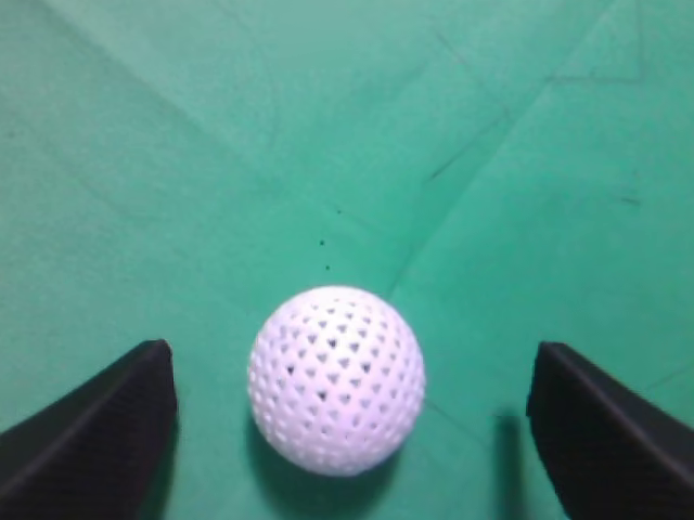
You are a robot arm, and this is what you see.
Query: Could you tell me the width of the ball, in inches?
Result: 1.5 in.
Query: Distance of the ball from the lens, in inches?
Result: 4.2 in.
